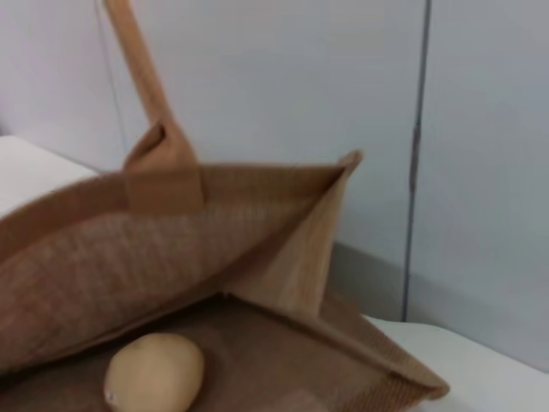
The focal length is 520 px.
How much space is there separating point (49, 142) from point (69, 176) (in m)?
0.09

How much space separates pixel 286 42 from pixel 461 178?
0.17 m

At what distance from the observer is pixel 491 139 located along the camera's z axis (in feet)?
1.14

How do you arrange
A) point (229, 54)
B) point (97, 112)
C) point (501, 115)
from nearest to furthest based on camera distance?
point (501, 115) < point (229, 54) < point (97, 112)

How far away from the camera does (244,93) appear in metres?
0.47

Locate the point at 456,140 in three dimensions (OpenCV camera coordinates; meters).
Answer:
(0.122, -0.046, 0.362)

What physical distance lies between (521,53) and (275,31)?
0.19 meters

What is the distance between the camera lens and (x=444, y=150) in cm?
37.1

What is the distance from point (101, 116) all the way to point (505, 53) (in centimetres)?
50.0

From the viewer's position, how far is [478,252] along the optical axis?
388 mm

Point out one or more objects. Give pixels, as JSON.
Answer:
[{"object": "bag", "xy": [104, 265]}]

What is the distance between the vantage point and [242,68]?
46.4cm

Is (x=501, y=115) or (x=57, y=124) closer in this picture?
(x=501, y=115)

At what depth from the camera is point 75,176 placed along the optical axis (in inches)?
28.35

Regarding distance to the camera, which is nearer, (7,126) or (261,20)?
(261,20)

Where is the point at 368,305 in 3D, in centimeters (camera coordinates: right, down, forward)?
(8.2, 9.1, 48.3)

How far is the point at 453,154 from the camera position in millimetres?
368

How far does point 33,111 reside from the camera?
771 millimetres
